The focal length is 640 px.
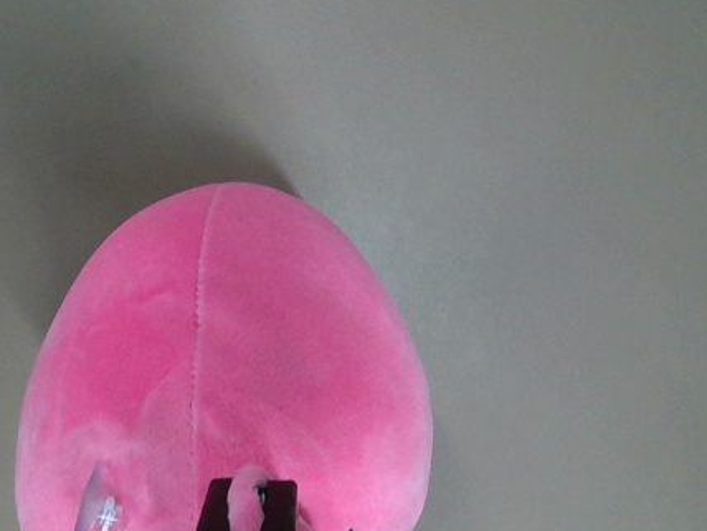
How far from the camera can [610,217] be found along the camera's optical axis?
37.4 centimetres

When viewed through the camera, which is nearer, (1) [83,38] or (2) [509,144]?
(1) [83,38]

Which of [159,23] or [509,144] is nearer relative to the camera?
[159,23]

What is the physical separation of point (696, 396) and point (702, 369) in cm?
1.7

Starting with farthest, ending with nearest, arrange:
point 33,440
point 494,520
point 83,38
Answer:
1. point 494,520
2. point 83,38
3. point 33,440

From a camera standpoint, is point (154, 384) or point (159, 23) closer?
point (154, 384)

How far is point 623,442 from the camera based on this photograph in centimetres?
39.7

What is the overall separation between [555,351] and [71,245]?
28.1cm

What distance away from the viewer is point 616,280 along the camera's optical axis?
38.0 cm

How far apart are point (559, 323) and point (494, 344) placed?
0.129ft

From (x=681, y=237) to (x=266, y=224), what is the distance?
0.277 m

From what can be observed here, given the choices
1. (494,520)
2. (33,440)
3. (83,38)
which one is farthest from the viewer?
(494,520)

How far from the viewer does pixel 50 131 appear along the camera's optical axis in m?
0.325

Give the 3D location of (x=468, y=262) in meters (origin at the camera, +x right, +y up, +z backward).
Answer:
(0.064, 0.002, -0.366)

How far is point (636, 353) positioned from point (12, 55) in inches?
15.12

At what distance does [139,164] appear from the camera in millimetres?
334

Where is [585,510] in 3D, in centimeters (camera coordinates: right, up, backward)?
(14.2, -15.1, -40.1)

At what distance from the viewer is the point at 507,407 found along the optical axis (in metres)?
0.384

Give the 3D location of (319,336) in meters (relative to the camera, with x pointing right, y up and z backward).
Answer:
(-0.010, -0.021, -0.185)

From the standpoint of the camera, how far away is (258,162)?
342mm

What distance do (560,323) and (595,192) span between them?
7.6 centimetres

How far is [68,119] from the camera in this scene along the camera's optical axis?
32.5cm

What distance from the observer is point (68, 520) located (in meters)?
0.170
